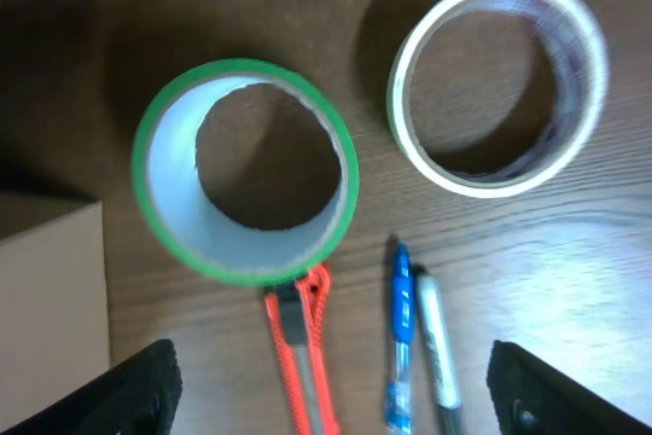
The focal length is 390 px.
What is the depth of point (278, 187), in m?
0.206
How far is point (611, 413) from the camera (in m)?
0.061
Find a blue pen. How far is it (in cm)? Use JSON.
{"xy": [403, 313], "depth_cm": 21.8}
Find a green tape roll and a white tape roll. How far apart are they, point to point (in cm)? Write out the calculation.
Green tape roll: at (245, 255), depth ≈ 17.7 cm
White tape roll: at (562, 18), depth ≈ 16.2 cm
Gap across the image ≈ 16.8 cm
Depth gap = 17.7 - 16.2 = 1.5 cm
Distance = sqrt(gap across the image^2 + depth gap^2) = sqrt(16.8^2 + 1.5^2) = 16.9 cm
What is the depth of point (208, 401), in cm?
24.7
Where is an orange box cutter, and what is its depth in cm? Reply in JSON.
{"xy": [296, 300], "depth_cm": 21.4}
